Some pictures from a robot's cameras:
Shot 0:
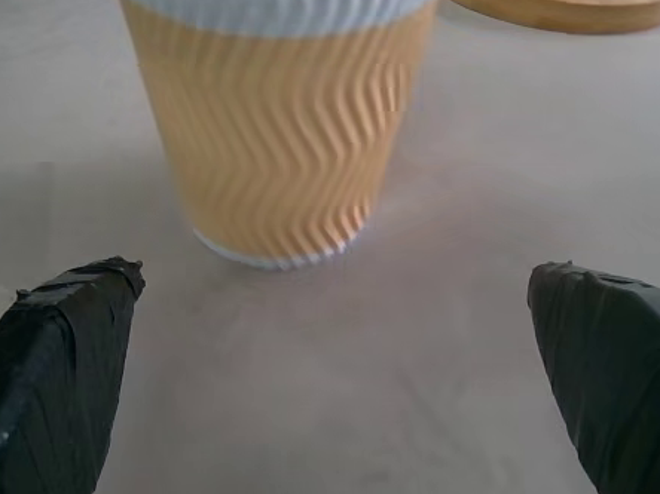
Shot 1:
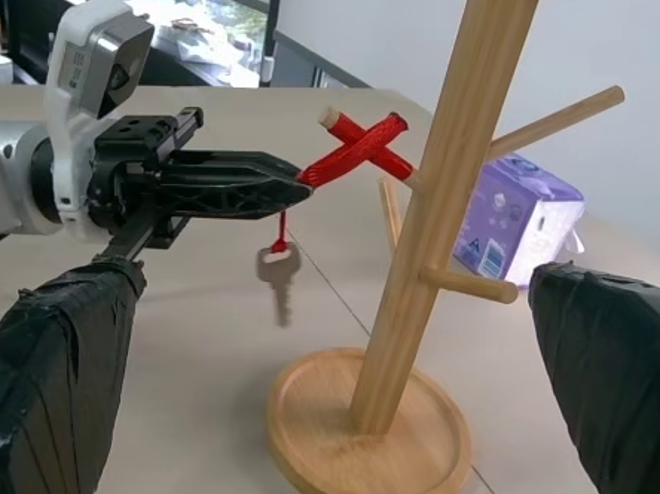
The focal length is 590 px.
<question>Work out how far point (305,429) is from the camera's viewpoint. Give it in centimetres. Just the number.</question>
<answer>35</answer>
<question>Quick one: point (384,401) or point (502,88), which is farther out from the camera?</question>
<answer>point (384,401)</answer>
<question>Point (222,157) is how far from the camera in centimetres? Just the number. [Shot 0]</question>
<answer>12</answer>
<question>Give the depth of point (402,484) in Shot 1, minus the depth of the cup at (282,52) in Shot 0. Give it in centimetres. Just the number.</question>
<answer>23</answer>
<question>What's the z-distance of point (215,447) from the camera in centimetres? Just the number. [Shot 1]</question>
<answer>33</answer>
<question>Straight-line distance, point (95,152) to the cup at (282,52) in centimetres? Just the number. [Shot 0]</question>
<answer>10</answer>
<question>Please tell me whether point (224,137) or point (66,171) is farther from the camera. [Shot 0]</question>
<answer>point (66,171)</answer>
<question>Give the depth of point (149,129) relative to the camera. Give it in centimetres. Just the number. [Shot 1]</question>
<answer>28</answer>
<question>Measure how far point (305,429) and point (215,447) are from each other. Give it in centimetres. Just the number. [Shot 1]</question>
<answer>5</answer>
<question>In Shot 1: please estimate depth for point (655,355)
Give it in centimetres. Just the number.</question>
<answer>7</answer>
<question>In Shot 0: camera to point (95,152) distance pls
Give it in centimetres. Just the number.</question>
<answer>17</answer>
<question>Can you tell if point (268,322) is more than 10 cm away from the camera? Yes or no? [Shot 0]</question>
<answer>Yes</answer>
